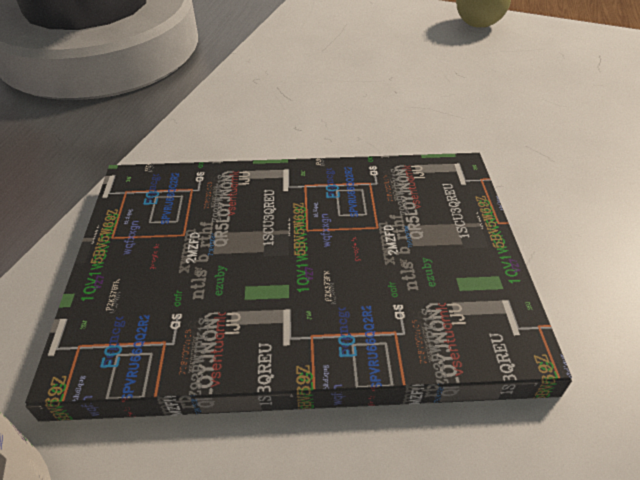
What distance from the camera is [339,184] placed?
0.268 meters

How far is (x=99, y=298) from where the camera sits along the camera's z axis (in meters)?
0.220

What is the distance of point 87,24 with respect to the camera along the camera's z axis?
34.4 centimetres

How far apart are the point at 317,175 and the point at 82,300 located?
0.407 ft

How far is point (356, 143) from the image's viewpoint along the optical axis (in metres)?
0.313

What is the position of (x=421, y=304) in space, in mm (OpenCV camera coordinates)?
(41, 26, 217)

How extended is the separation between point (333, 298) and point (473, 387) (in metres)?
0.063

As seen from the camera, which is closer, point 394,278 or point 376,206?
point 394,278

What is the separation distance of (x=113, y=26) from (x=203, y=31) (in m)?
0.086

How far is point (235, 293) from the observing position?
221 mm

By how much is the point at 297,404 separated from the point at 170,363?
49 millimetres

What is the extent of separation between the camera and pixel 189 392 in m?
0.191

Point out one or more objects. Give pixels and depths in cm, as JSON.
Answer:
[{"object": "book", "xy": [296, 292], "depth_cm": 22.1}]

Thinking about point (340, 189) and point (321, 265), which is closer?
point (321, 265)

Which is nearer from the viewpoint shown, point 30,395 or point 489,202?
point 30,395

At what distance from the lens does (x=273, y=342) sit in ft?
0.673

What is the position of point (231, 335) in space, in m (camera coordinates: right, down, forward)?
(-0.034, 0.037, 0.207)

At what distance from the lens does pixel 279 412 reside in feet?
0.654
